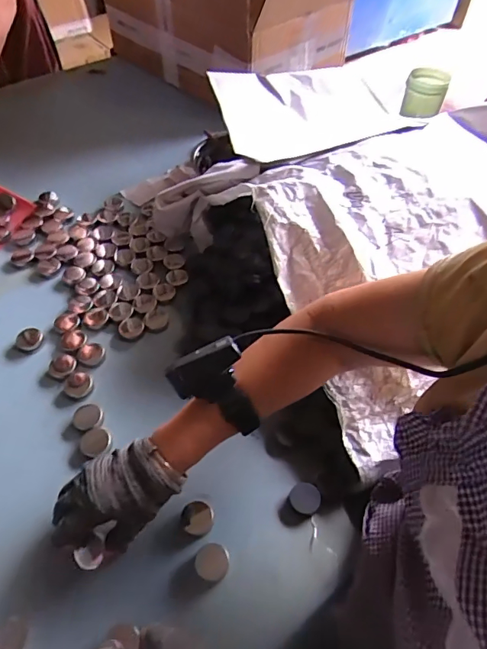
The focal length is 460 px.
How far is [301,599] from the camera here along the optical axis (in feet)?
1.478

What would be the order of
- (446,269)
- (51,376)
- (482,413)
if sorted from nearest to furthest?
(482,413) → (446,269) → (51,376)

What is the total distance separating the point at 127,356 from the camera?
2.024 ft

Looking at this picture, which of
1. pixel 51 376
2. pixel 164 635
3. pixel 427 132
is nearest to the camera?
pixel 164 635

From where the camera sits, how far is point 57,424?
561 mm

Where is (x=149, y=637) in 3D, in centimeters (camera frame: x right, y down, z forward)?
(-8.2, 27.3, 40.6)

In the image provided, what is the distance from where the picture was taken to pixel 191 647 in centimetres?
39.1

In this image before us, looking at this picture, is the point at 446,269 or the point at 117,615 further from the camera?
the point at 117,615

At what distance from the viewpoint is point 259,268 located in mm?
643

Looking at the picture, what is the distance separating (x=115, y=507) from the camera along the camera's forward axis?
1.401 feet

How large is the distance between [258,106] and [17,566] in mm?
834

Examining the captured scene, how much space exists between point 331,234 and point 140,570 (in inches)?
16.55

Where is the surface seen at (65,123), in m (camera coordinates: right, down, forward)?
(-0.459, -0.518, 1.197)

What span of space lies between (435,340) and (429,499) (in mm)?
114

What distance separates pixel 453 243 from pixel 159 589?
514mm

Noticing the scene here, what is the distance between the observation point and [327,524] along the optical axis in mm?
489

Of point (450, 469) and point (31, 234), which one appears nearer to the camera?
point (450, 469)

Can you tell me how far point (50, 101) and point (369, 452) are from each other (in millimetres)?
1129

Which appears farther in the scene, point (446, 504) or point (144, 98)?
point (144, 98)

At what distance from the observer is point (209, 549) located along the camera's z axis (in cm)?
47.6

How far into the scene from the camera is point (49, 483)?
52.2 cm

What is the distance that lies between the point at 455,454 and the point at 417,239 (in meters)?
0.350

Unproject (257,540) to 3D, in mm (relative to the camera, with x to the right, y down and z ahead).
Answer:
(15, 225, 483)
